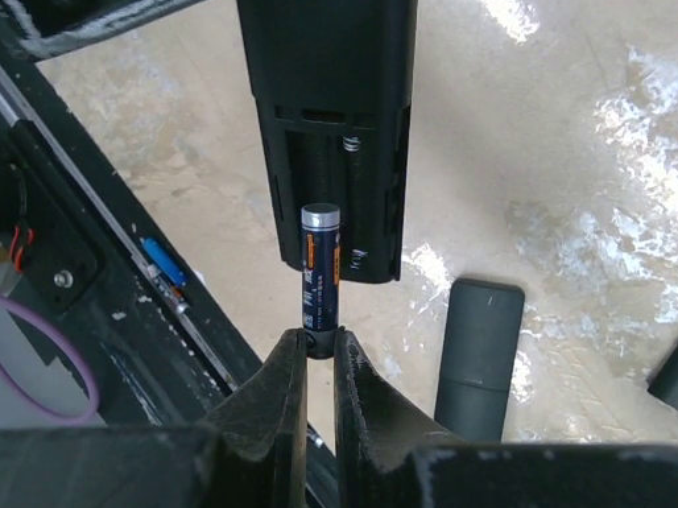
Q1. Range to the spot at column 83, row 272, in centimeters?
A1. 37.3

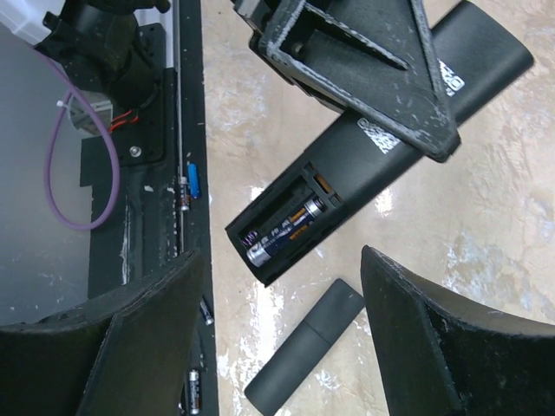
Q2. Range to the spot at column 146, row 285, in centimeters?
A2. 9.8

